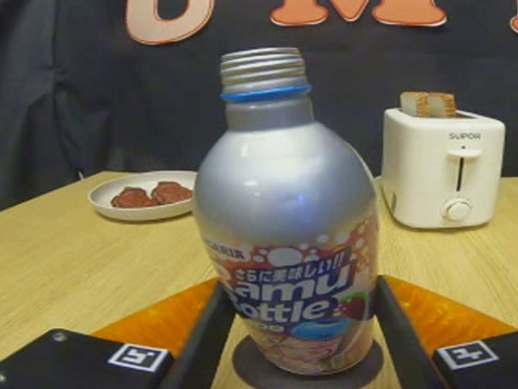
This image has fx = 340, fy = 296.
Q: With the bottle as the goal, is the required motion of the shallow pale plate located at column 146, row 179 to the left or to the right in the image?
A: Right.
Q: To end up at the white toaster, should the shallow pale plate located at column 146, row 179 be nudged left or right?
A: Right.
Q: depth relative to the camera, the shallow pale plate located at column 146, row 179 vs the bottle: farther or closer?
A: Farther.
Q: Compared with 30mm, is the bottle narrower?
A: Nope.
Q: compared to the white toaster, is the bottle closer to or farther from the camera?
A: Closer.
